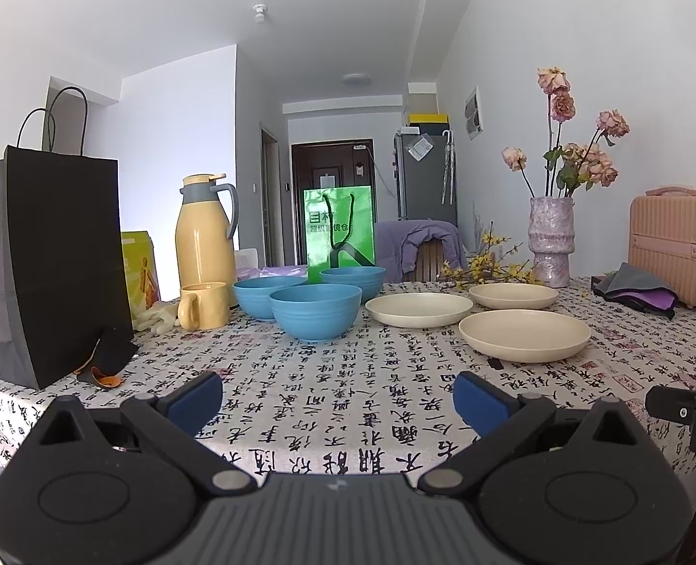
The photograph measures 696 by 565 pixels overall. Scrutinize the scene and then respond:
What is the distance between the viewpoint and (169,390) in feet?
1.254

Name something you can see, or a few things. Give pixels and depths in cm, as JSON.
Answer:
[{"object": "yellow mug", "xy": [202, 306], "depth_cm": 63.4}, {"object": "yellow thermos jug", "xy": [205, 233], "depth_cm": 75.8}, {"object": "green shopping bag", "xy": [339, 233], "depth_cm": 91.5}, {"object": "tall black paper bag", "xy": [50, 273], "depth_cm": 37.9}]

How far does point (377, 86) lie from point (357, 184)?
153.1cm

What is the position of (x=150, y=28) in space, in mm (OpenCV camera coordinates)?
(-1660, -2178, 2174)

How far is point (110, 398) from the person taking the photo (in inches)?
13.64

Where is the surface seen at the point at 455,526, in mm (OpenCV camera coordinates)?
(17, 38, 46)

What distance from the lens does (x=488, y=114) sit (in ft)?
7.220

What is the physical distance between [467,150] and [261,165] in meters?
2.191

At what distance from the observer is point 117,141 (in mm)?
2989

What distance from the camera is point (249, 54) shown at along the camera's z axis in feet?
10.070

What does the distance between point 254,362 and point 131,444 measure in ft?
1.332

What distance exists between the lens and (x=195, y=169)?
9.853 ft

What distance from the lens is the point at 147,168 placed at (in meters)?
3.019

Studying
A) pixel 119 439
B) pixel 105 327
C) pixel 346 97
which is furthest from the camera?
pixel 346 97

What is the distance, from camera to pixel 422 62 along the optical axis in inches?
127.78

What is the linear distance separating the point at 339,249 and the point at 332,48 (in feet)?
10.343

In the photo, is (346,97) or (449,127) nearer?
(449,127)

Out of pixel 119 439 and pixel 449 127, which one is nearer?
pixel 119 439
